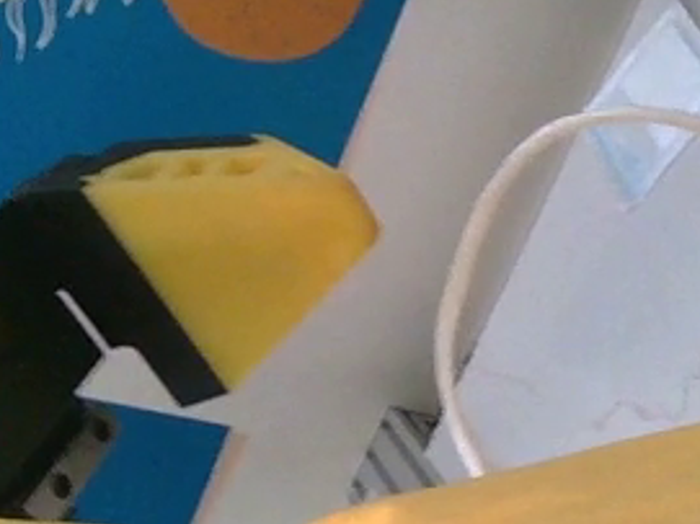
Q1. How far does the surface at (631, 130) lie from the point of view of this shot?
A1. approximately 65.9 cm

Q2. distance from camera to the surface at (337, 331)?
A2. approximately 78.4 cm

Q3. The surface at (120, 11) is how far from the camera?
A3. approximately 64.3 cm

